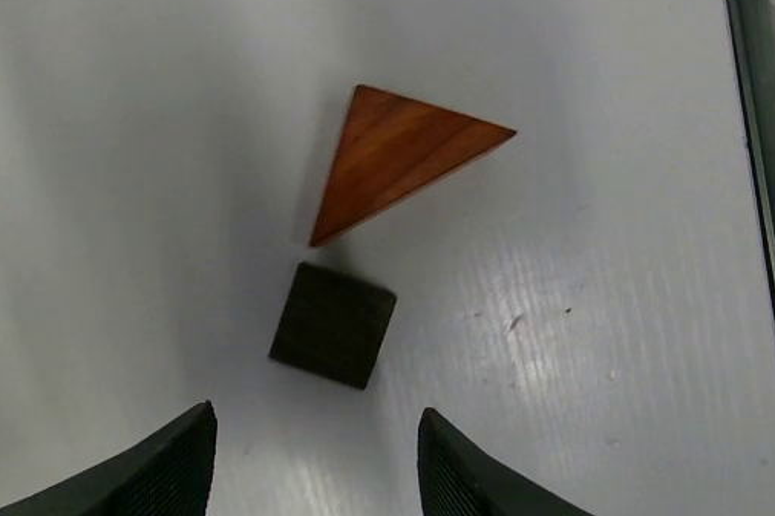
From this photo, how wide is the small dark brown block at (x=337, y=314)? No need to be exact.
3 cm
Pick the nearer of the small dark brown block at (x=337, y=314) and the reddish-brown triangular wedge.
the reddish-brown triangular wedge
